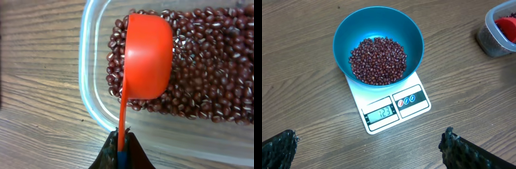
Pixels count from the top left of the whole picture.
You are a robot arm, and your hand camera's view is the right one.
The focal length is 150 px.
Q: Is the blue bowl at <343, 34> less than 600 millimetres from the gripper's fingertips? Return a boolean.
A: True
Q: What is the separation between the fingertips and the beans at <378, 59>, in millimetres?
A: About 246 millimetres
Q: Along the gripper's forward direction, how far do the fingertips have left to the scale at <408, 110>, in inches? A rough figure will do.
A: About 8 inches
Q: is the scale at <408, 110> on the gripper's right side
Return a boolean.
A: True
